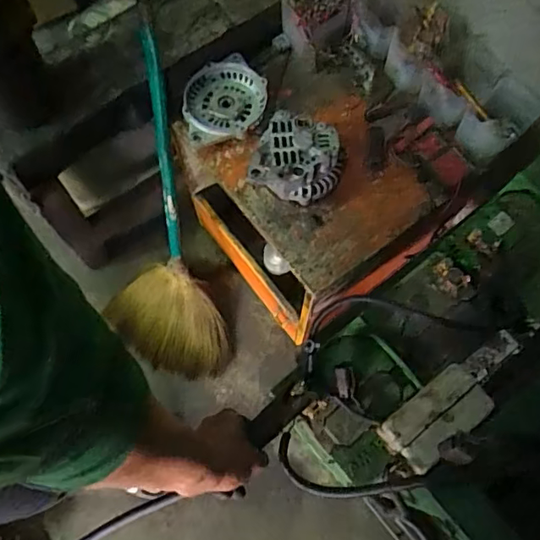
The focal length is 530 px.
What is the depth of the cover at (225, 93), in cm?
90.6
